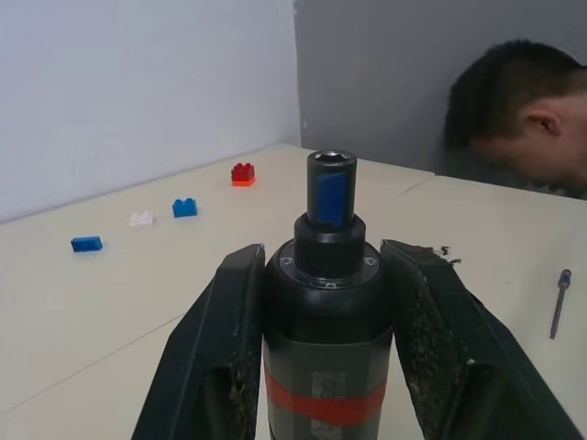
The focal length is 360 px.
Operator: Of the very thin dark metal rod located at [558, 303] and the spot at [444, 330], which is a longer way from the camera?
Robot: Out of the very thin dark metal rod located at [558, 303] and the spot at [444, 330], the one further from the camera is the very thin dark metal rod located at [558, 303].
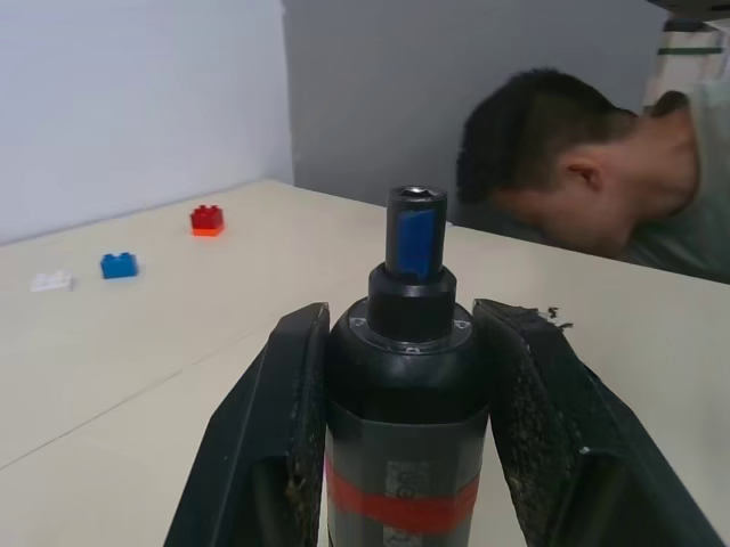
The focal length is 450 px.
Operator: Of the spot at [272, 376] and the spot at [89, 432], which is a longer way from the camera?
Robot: Out of the spot at [272, 376] and the spot at [89, 432], the one further from the camera is the spot at [89, 432].
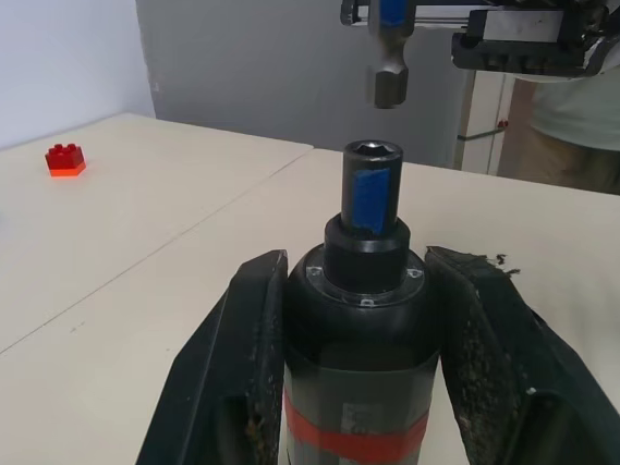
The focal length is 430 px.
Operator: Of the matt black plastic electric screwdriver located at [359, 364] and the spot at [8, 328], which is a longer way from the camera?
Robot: Out of the matt black plastic electric screwdriver located at [359, 364] and the spot at [8, 328], the one further from the camera is the spot at [8, 328].
